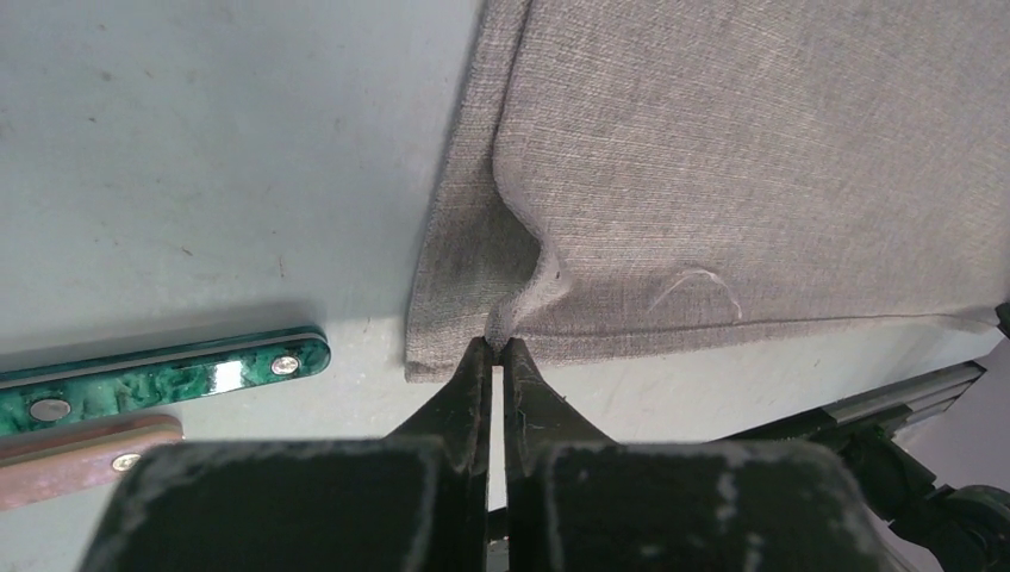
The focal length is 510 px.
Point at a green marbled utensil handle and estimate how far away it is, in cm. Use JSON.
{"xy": [61, 393], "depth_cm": 10.7}
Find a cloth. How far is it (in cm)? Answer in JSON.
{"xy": [727, 173], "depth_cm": 17.9}
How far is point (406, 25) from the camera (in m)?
0.105
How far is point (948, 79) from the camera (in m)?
0.214
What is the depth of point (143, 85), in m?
0.090
